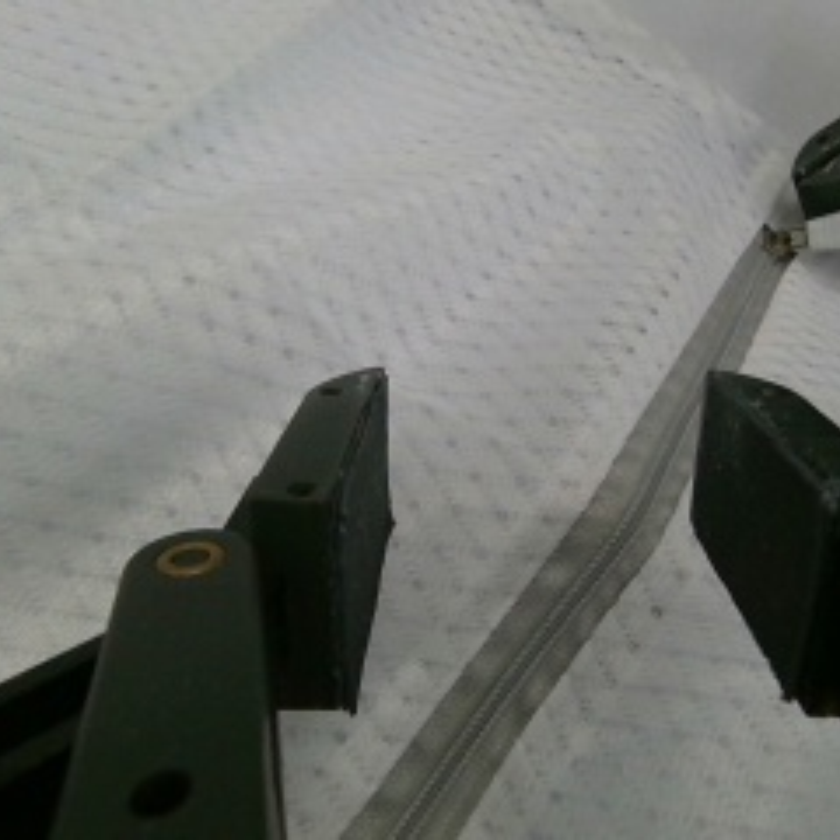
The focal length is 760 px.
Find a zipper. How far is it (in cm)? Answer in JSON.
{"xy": [603, 544], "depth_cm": 14.8}
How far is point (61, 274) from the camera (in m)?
0.139
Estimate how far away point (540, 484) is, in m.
0.152
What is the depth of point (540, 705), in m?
0.134
